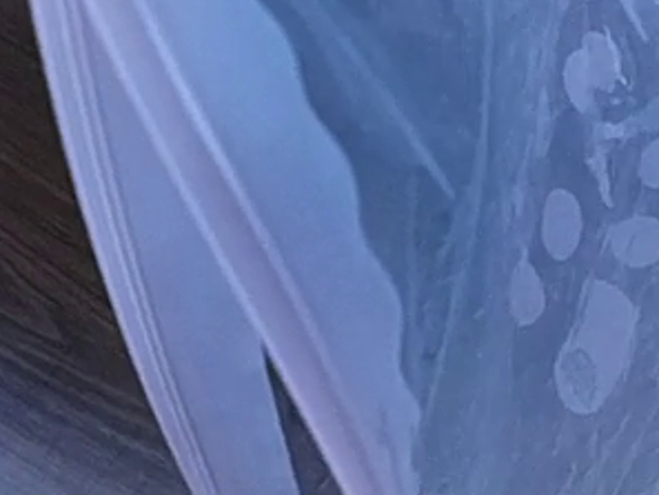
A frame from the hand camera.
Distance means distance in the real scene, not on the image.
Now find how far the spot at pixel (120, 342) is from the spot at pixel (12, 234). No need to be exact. 3 inches
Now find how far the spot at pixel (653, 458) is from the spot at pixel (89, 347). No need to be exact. 9 inches
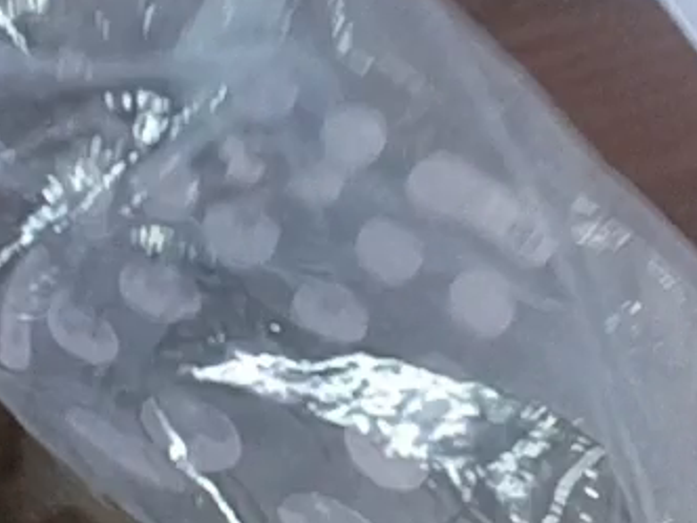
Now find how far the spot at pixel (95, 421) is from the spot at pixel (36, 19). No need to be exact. 6 inches
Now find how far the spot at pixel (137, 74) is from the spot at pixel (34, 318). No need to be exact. 4 inches
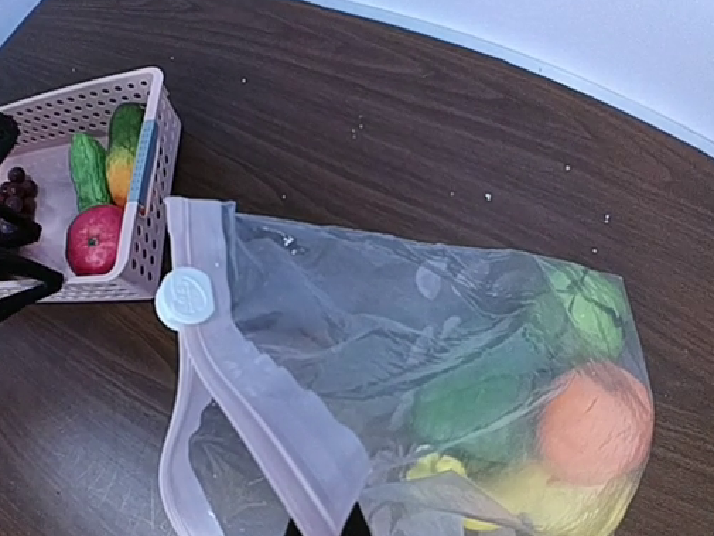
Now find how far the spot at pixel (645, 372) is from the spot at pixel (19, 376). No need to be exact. 23 inches
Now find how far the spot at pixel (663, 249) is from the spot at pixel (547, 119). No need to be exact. 7 inches
